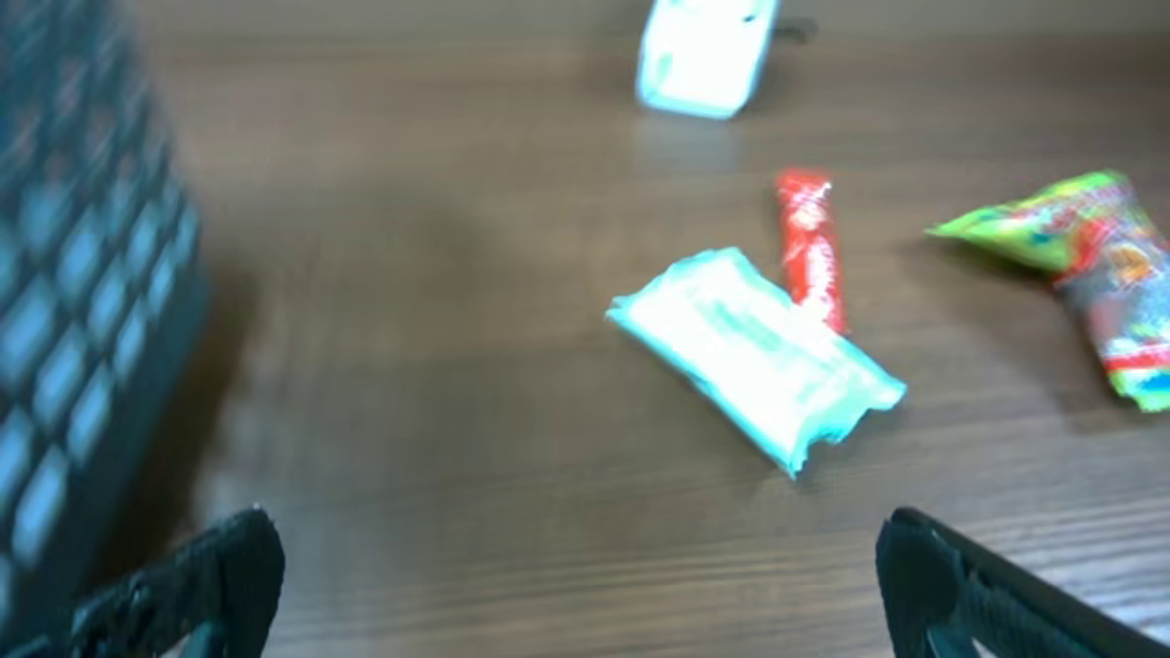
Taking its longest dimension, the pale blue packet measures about 11.7 cm.
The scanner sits 46.8 cm from the camera.
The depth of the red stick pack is 35.8 cm.
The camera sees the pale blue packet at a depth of 28.0 cm.
